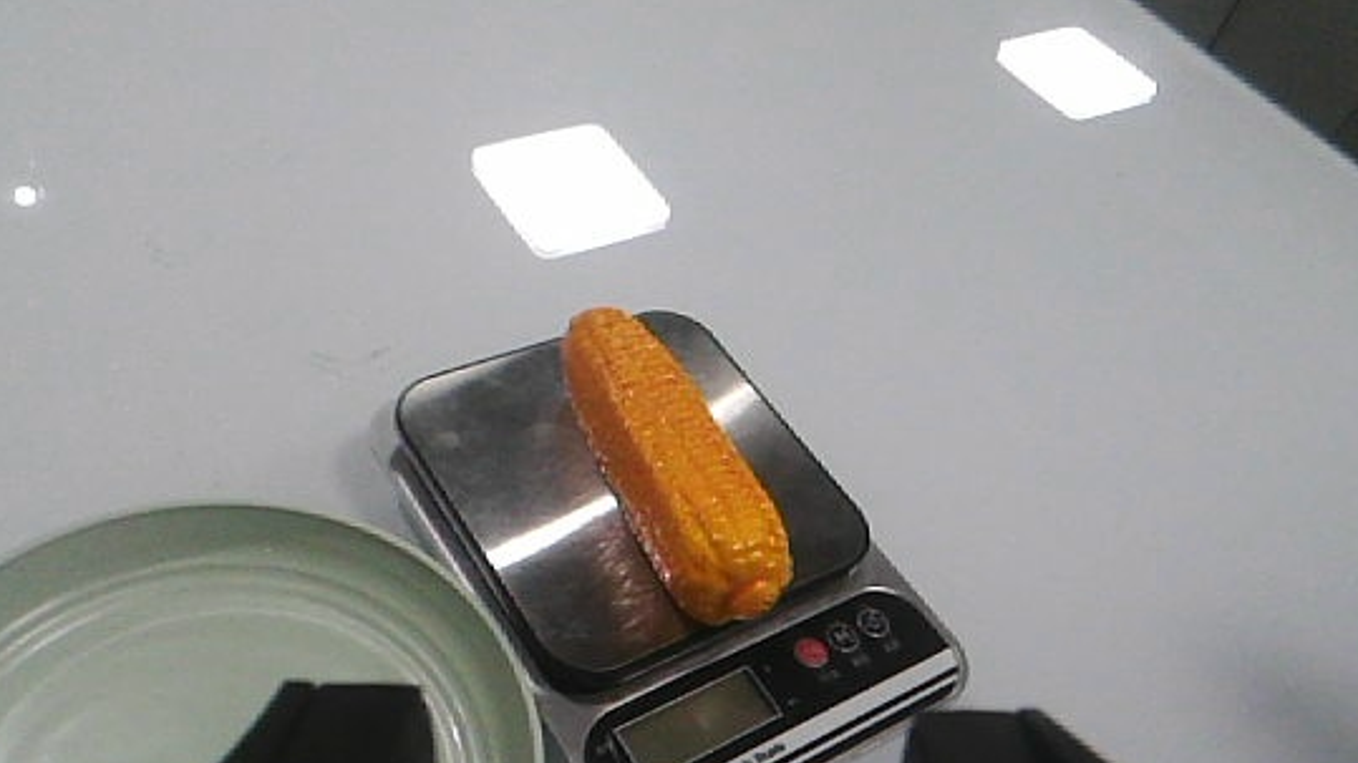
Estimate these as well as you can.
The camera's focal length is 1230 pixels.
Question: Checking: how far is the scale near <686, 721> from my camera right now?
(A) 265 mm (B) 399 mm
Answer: (B)

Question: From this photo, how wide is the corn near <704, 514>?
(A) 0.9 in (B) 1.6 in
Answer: (B)

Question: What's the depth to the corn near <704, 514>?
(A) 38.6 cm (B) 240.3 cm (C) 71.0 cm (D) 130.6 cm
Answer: (A)

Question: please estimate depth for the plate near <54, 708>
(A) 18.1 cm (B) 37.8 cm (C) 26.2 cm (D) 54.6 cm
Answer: (B)

